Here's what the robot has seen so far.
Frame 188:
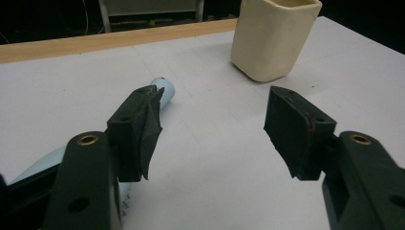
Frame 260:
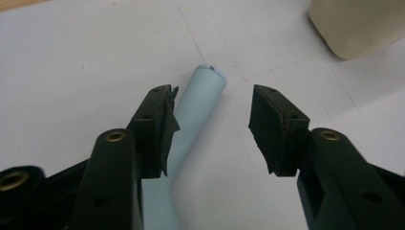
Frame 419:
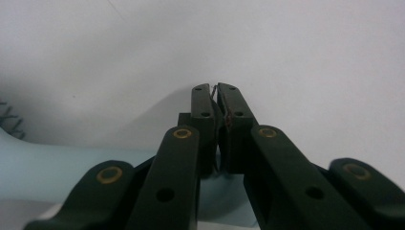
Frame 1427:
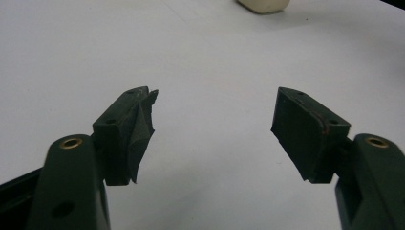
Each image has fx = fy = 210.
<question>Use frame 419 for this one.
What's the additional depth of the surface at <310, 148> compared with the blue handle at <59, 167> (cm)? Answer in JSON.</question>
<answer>{"result_cm": 3.3}</answer>
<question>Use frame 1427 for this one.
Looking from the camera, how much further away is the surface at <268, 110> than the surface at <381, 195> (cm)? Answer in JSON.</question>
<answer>{"result_cm": 14.2}</answer>
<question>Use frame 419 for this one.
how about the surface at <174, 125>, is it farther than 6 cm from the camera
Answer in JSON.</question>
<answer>{"result": true}</answer>
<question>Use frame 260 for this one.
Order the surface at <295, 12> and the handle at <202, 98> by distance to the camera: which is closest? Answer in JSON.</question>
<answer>{"result": "handle at <202, 98>"}</answer>
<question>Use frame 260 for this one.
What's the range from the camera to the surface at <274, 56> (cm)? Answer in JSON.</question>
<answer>{"result_cm": 20.9}</answer>
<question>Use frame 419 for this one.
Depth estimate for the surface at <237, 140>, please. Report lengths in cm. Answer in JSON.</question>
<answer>{"result_cm": 7.7}</answer>
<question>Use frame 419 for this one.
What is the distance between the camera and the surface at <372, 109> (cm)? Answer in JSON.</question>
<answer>{"result_cm": 11.8}</answer>
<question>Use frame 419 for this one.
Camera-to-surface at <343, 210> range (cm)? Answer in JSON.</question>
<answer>{"result_cm": 4.4}</answer>
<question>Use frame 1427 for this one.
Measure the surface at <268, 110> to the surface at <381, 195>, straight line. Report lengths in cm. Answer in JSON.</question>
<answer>{"result_cm": 14.5}</answer>
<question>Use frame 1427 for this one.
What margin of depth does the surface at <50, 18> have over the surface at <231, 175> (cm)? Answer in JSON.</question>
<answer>{"result_cm": 10.4}</answer>
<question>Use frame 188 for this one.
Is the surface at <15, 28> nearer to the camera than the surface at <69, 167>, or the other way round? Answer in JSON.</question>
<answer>{"result": "surface at <69, 167>"}</answer>
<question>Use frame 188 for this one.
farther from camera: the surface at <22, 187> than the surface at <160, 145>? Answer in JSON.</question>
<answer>{"result": false}</answer>
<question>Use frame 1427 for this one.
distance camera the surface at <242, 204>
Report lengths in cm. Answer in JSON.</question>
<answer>{"result_cm": 13.2}</answer>
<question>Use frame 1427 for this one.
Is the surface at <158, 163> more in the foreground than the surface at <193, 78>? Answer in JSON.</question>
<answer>{"result": true}</answer>
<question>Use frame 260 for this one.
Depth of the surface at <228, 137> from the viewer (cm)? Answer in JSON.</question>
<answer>{"result_cm": 18.3}</answer>
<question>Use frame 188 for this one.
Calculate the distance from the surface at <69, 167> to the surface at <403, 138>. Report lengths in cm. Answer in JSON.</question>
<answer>{"result_cm": 35.3}</answer>
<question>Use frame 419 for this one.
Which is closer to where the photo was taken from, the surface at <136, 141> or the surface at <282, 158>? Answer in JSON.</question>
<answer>{"result": "surface at <282, 158>"}</answer>
